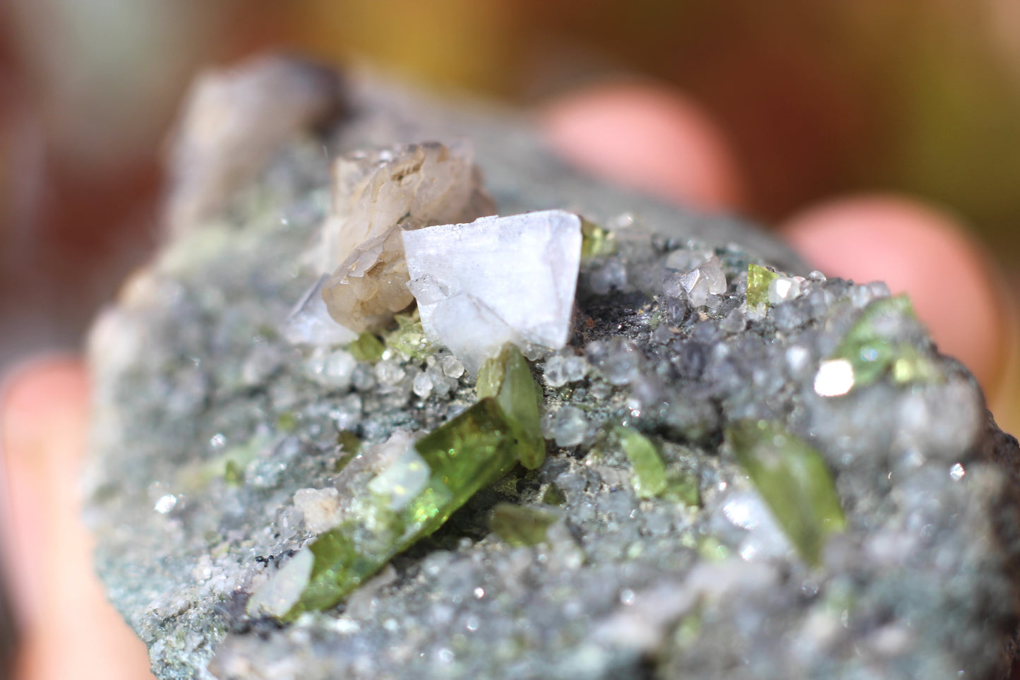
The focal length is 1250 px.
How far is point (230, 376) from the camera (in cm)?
10.0
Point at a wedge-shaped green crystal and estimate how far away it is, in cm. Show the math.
Pixel: (410, 501)
Opposite edges: (284, 616), (506, 418)
Size in the image = sqrt((506 - 284)**2 + (616 - 418)**2) = 297 px
Physical size ~ 1.8 cm
Distance from the camera = focal length * physical size / size in the image = 1250 * 1.8 / 297 = 7.6 cm
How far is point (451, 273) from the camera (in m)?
0.080
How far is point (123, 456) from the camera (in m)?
0.102
